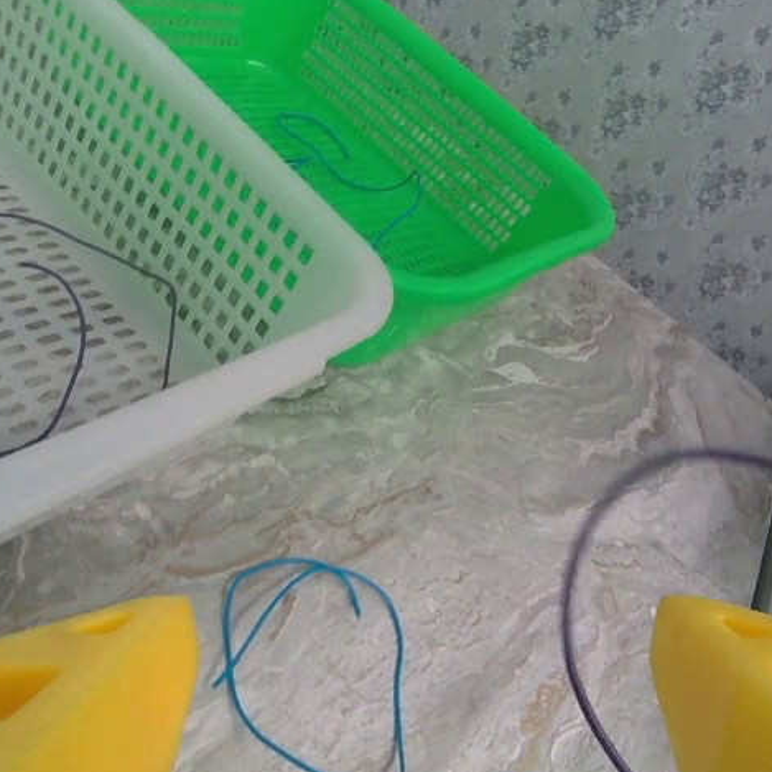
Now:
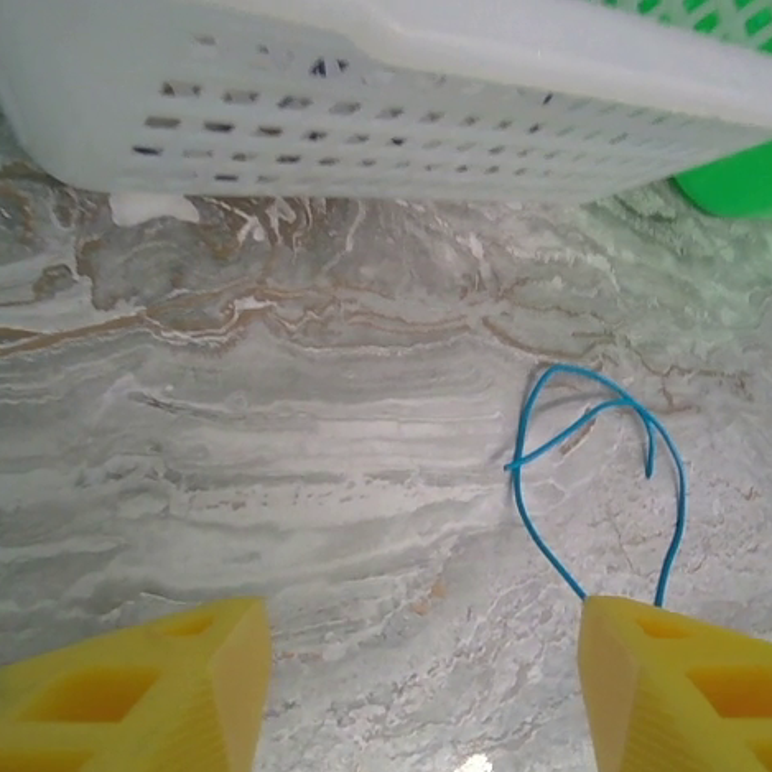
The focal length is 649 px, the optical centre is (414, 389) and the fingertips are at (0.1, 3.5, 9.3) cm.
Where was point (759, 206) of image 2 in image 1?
[398, 337]
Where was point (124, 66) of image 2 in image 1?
out of view
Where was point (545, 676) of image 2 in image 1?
out of view
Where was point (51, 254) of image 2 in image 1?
out of view
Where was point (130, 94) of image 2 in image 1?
out of view
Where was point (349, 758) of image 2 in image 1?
out of view
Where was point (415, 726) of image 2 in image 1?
out of view
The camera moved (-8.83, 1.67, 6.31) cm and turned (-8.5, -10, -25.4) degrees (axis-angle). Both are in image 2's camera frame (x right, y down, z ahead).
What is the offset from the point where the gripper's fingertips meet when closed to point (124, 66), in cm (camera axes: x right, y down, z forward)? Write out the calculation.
Same point in image 1: out of view, so can't triangulate
Depth by eye ≈ 9.6 cm
Right of the camera = (x − centre x) × depth / focal length = (124 − 414) × 9.6 / 649 = -4.3 cm
Down from the camera = (y − centre y) × depth / focal length = (66 − 389) × 9.6 / 649 = -4.8 cm
From the fingertips = (right, down, depth) − fingertips = (-4.3, -4.8, 9.6) − (0.1, 3.5, 9.3) = (-4.4, -8.3, 0.3) cm
Between the fingers? no
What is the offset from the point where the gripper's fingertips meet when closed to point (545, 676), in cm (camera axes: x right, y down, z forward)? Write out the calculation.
Same point in image 1: out of view, so can't triangulate
Depth by eye ≈ 18.0 cm
Right of the camera = (x − centre x) × depth / focal length = (545 − 414) × 18.0 / 649 = 3.6 cm
Down from the camera = (y − centre y) × depth / focal length = (676 − 389) × 18.0 / 649 = 8.0 cm
From the fingertips = (right, down, depth) − fingertips = (3.6, 8.0, 18.0) − (0.1, 3.5, 9.3) = (3.5, 4.5, 8.7) cm
Between the fingers? no
